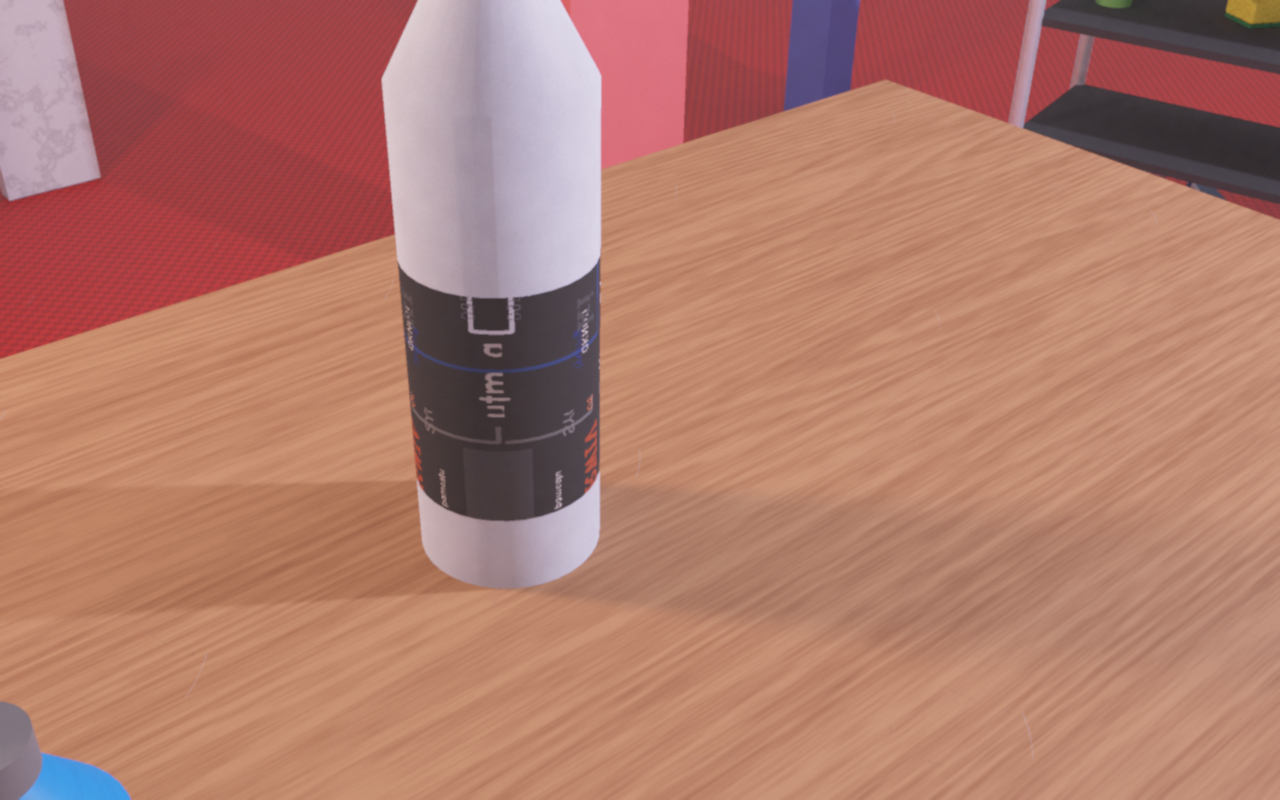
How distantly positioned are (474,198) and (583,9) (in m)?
1.32

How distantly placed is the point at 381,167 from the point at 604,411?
201.1 cm

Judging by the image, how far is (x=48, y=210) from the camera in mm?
2463

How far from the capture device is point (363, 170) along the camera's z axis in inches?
104.05

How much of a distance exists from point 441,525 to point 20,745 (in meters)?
0.28

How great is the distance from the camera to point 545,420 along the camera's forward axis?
1.932 ft

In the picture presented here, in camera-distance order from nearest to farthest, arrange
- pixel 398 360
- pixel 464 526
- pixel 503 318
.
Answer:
pixel 503 318 < pixel 464 526 < pixel 398 360

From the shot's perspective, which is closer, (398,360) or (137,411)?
(137,411)

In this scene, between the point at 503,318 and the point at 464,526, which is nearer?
the point at 503,318

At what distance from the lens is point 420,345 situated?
57.9cm

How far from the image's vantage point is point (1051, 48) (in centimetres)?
335.7

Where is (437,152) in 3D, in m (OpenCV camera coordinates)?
(-0.078, -0.095, 0.520)

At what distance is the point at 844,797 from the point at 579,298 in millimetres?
230

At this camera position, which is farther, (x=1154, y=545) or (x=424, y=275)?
(x=1154, y=545)

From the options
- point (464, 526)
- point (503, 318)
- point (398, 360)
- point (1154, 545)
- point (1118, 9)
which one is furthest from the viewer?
point (1118, 9)

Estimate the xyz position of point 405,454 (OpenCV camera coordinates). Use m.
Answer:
(-0.126, 0.029, 0.724)

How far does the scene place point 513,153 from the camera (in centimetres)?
51.7

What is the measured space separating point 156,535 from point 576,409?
8.95 inches

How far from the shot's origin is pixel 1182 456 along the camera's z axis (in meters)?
0.74

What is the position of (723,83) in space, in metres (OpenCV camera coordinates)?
(0.192, -0.728, 3.099)

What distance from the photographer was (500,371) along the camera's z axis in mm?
569

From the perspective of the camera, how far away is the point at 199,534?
0.66m

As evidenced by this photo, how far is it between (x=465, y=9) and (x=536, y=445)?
0.622 feet
